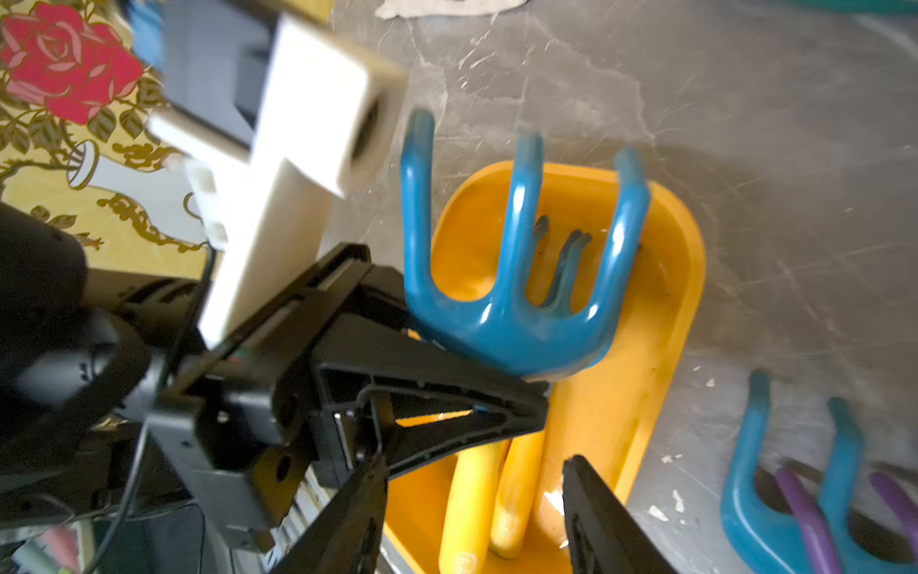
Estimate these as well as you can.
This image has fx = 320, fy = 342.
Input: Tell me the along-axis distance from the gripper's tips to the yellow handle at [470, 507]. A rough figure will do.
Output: 5 cm
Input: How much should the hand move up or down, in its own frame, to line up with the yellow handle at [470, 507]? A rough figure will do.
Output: down by 9 cm
